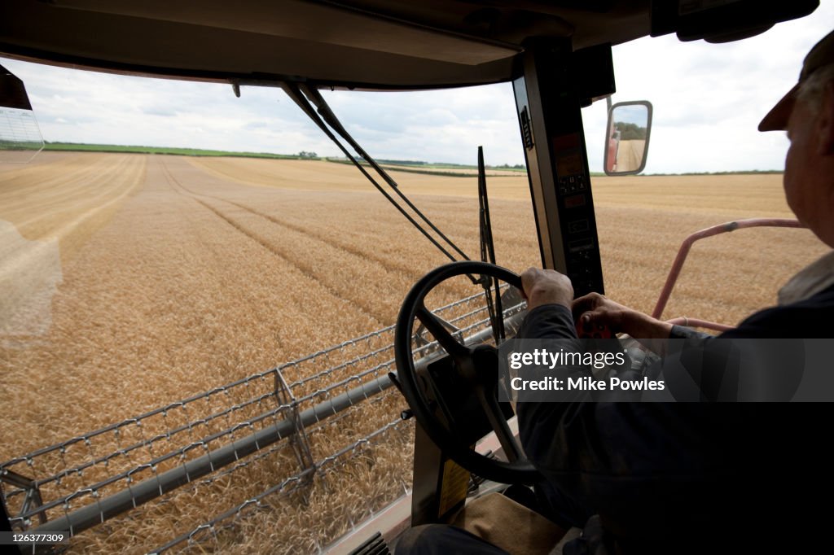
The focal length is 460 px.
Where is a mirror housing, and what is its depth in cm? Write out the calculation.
Location: (627, 137)
Opposite edges: (620, 174), (634, 101)
Size in the image = sqrt((634 - 620)^2 + (174 - 101)^2) = 74 px
Real size: about 35.0 cm
Depth = focal length * real size / size in the image = 460 * 35.0 / 74 = 217.6 cm
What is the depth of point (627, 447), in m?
0.826
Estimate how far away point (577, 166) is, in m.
2.114
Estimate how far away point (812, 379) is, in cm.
73.2
